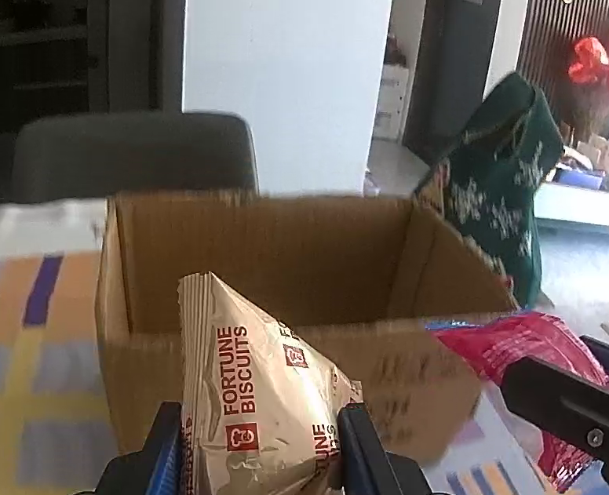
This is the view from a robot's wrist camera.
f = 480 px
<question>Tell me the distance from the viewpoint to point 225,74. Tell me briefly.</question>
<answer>About 1.33 m from the camera.</answer>
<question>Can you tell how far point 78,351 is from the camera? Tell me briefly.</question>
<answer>Somewhere near 0.39 m.</answer>
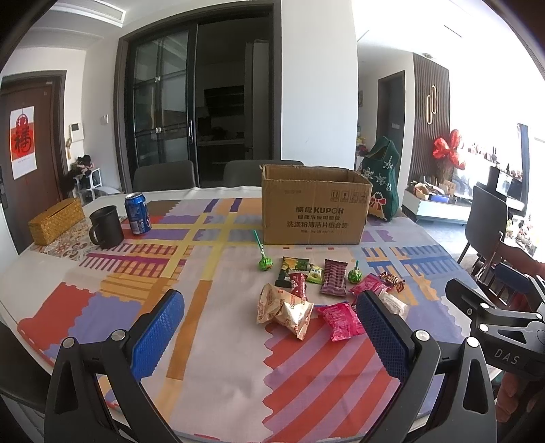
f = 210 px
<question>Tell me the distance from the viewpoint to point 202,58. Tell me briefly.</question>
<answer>About 2.63 m from the camera.</answer>
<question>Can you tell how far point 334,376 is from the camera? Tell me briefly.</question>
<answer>Somewhere near 0.20 m.</answer>
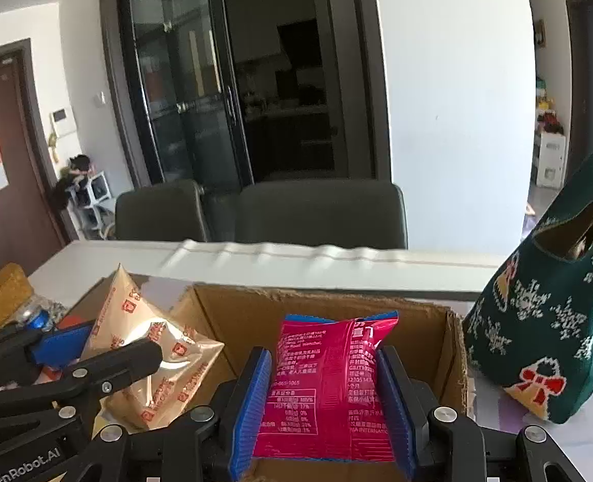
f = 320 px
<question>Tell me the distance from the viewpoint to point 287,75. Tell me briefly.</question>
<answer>About 3.29 m from the camera.</answer>
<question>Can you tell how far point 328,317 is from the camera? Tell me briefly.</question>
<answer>Somewhere near 0.25 m.</answer>
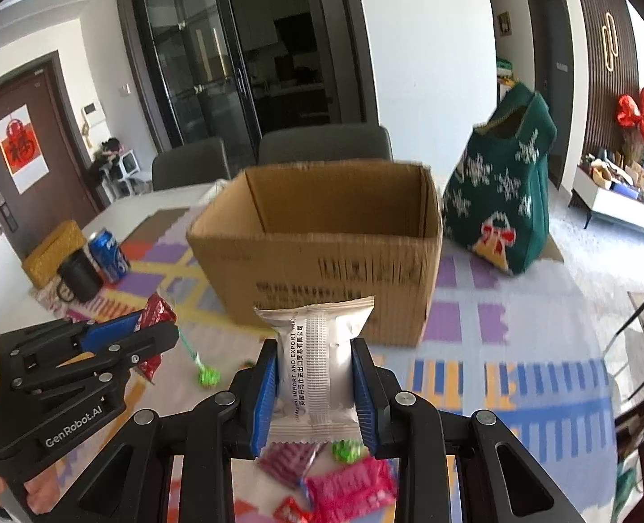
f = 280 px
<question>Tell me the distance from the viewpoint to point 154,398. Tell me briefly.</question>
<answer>About 0.27 m from the camera.</answer>
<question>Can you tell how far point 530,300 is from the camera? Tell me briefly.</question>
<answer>Somewhere near 0.29 m.</answer>
